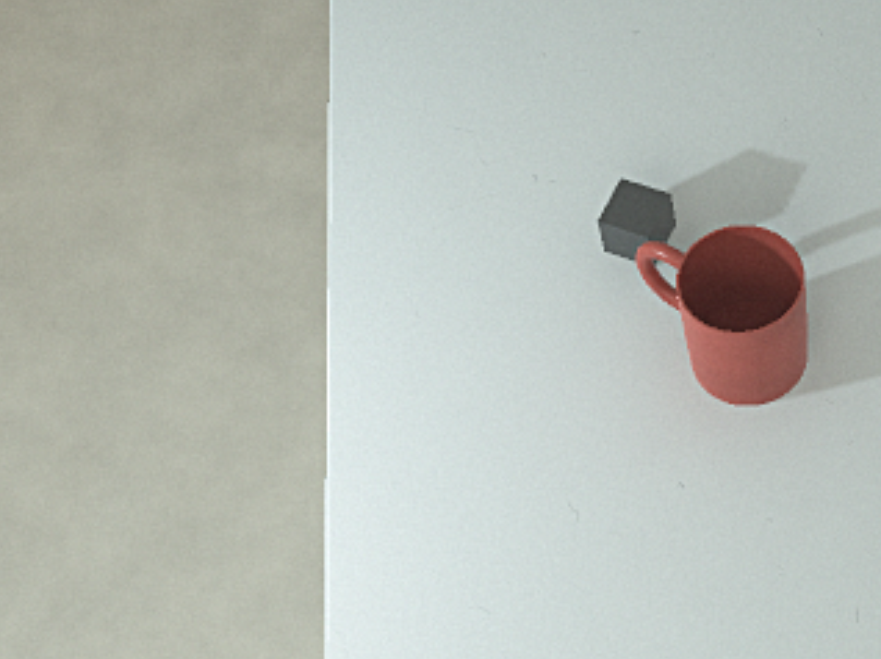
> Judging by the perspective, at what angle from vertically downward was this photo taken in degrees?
33
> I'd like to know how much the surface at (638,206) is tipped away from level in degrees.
0
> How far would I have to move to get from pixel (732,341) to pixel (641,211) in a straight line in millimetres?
136
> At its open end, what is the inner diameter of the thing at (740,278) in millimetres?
67
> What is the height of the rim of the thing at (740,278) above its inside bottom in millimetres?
77
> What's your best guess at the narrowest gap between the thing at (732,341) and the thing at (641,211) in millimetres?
21
